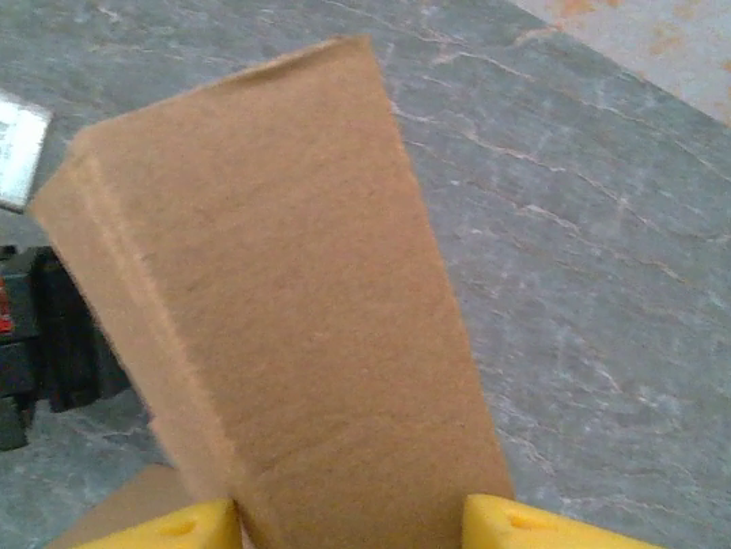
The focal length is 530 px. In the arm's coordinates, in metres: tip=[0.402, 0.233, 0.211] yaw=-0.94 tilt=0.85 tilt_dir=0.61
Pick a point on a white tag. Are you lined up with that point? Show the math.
White tag: pixel (3, 150)
Going straight down, the gripper lands at: (349, 521)
Offset right in the image ≈ -0.127 m
Offset up in the image ≈ 0.133 m
Image right, in the arm's axes = (cos(yaw), sin(yaw)) = (cos(-0.94), sin(-0.94)) = (0.590, -0.808)
Image up, in the arm's axes = (-sin(yaw), cos(yaw)) = (0.808, 0.590)
Move = offset right × image right + offset up × image up = -0.127 × (0.590, -0.808) + 0.133 × (0.808, 0.590) = (0.033, 0.181) m
Goal = tip + move = (0.402, 0.233) + (0.033, 0.181) = (0.435, 0.414) m
Distance to move = √(0.033² + 0.181²) = 0.184 m
Lined up (within 0.02 m)? 0.184 ≥ 0.02, so no
